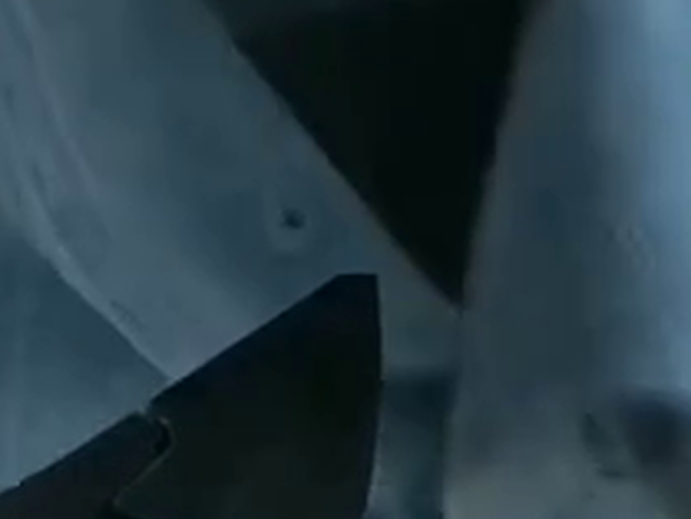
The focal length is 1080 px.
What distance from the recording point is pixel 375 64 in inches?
4.36

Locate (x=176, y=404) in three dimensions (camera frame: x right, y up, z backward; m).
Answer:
(-0.011, -0.010, -0.077)

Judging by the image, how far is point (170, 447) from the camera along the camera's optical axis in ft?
0.235

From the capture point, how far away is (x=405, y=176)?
11.6 cm

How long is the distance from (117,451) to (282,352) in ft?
0.058

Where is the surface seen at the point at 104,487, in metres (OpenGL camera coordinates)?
(-0.014, -0.013, -0.067)

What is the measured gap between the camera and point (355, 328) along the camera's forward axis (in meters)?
0.095

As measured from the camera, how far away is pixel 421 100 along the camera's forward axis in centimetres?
11.1

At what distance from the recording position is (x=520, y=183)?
0.365ft

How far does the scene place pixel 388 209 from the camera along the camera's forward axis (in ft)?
0.388

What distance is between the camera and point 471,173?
0.376 ft

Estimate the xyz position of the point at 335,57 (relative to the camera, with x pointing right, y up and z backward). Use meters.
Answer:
(-0.001, 0.021, -0.111)

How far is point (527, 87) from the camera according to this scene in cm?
10.7
